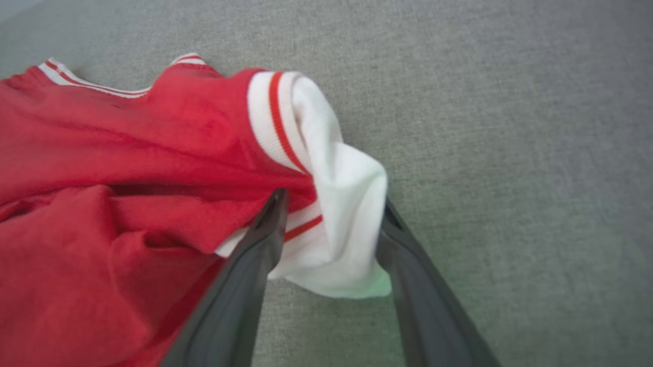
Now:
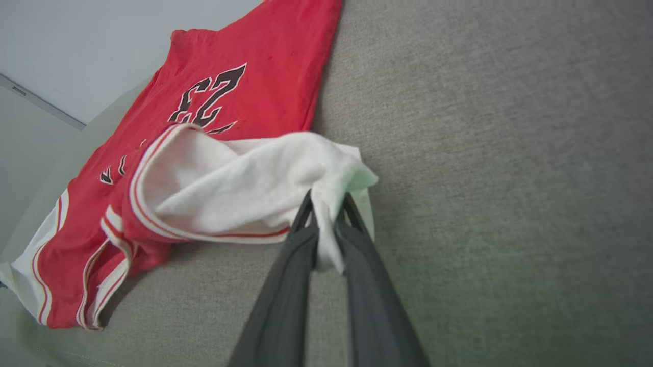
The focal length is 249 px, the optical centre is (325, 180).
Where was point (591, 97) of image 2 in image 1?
[488, 275]
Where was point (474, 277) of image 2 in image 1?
out of view
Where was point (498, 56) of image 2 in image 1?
[409, 189]
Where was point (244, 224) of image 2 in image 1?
moved
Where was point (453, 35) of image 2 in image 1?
[367, 136]
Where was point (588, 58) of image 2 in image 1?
[498, 219]
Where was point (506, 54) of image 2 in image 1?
[418, 188]
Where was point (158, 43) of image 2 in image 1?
out of view
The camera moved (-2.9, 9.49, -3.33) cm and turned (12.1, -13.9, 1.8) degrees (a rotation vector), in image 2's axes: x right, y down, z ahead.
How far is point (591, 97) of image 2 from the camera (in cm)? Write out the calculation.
Same point in image 1: (488, 275)
Lens distortion: too large to triangulate
Depth by eye: about 10.7 cm
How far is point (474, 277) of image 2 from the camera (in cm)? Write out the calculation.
Same point in image 1: out of view, so can't triangulate
Depth by eye: about 10.0 cm
